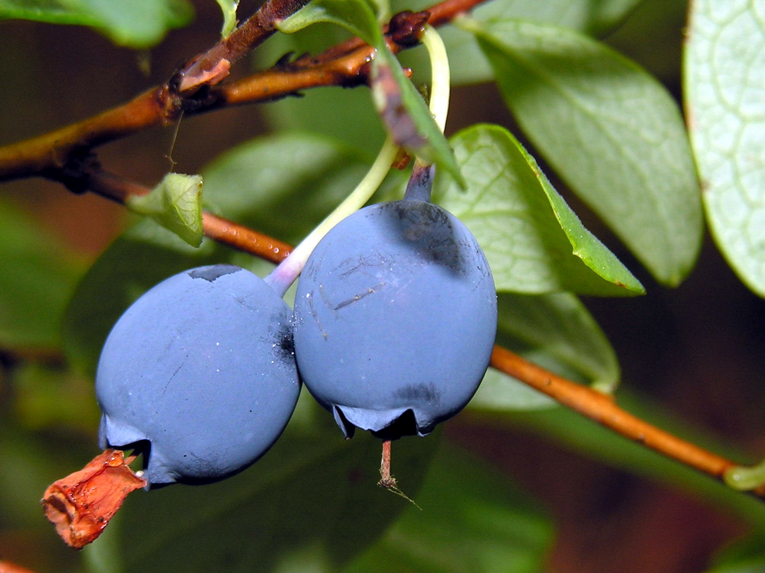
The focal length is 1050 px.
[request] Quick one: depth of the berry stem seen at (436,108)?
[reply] 41 mm
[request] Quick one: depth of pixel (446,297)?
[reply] 37 mm
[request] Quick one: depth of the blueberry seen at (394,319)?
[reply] 36 mm
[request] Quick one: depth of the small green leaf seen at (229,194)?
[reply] 55 mm
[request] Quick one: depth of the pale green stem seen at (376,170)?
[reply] 42 mm
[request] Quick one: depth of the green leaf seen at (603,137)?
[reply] 54 mm
